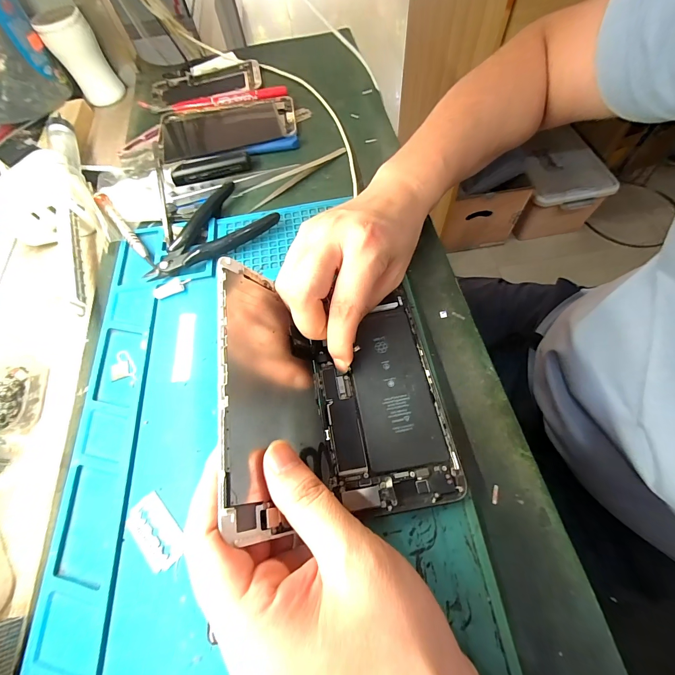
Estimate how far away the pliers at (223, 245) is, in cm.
28.8
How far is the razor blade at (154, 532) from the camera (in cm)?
18.7
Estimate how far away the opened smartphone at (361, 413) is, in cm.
18.9
